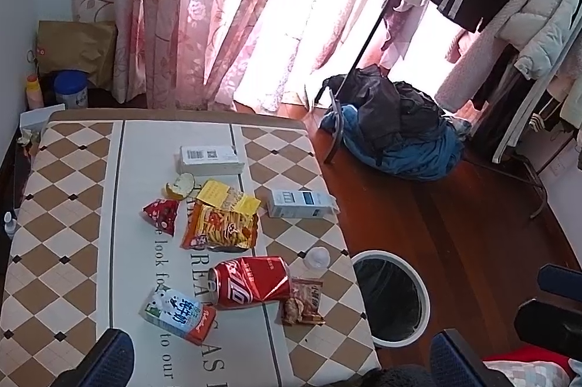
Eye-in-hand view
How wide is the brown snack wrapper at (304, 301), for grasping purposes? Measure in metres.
0.058 m.
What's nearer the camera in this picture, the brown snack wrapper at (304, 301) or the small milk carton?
The small milk carton.
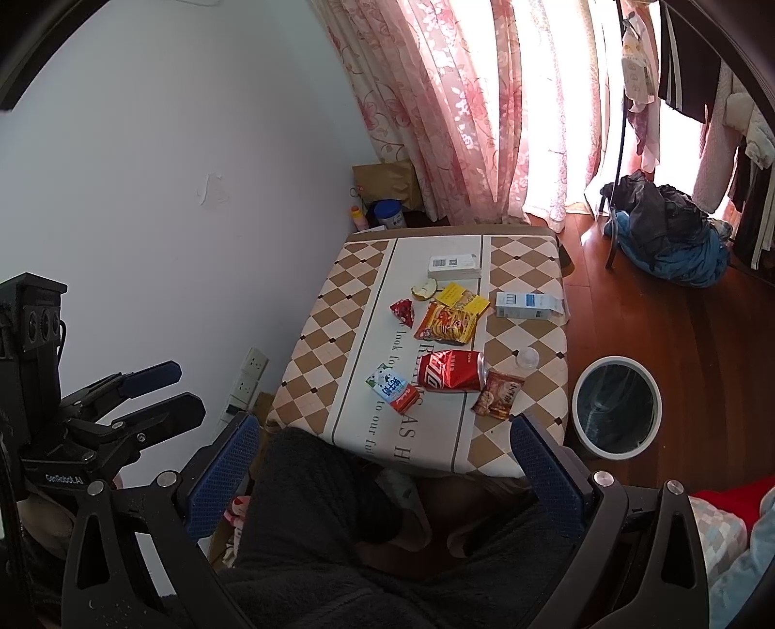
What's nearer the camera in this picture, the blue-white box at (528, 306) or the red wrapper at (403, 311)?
The blue-white box.
